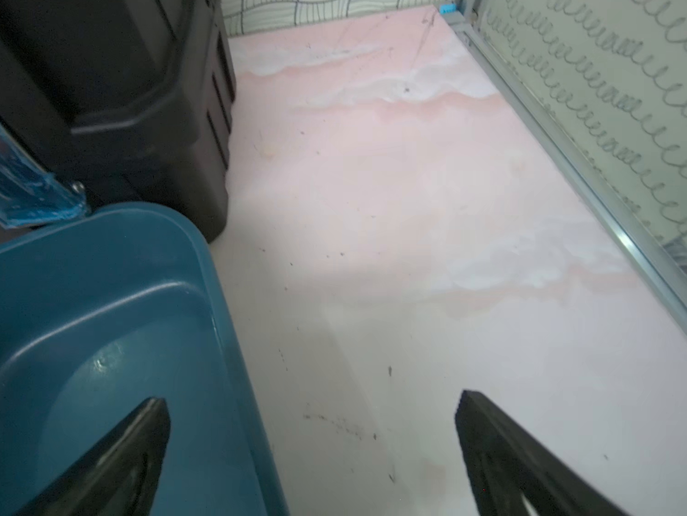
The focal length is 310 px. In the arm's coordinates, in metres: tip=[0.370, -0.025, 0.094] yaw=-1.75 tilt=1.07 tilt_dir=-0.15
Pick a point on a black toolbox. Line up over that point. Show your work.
Black toolbox: pixel (64, 60)
Spot straight below the gripper: (318, 433)
Error right in the picture ~ -0.082 m
Error up in the picture ~ 0.092 m
Picture right, in the arm's axes = (cos(yaw), sin(yaw)) = (cos(-1.75), sin(-1.75)) = (-0.178, -0.984)
Picture up, in the arm's axes = (-sin(yaw), cos(yaw)) = (0.984, -0.178)
Move = error right * picture right + error up * picture up = -0.082 * (-0.178, -0.984) + 0.092 * (0.984, -0.178) = (0.105, 0.064) m
New position = tip + move = (0.370, -0.025) + (0.105, 0.064) = (0.475, 0.039) m
Distance to move = sqrt(0.105**2 + 0.064**2) = 0.123 m
Lined up before the move (within 0.02 m)? 0.123 >= 0.02, so no
